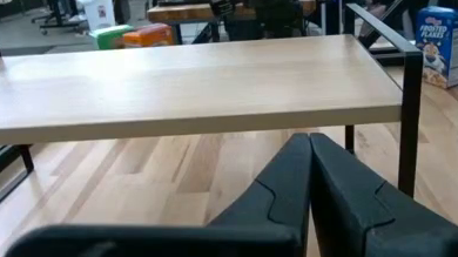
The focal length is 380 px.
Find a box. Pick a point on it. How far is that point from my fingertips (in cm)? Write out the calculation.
Where the fingertips would meet: at (312, 152), depth ≈ 11.0 cm
Box: at (443, 22), depth ≈ 62.5 cm
Ahead = object depth − fingertip depth = 62.5 − 11.0 = 51.5 cm
Right of the fingertips ≈ 26.4 cm
Down from the fingertips ≈ -12.3 cm
Total distance = √(ahead² + right² + down²) = √(51.5² + 26.4² + (-12.3)²) = 59.2 cm
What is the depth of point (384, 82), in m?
0.280
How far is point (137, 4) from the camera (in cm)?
332.6
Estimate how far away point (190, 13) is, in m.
1.881
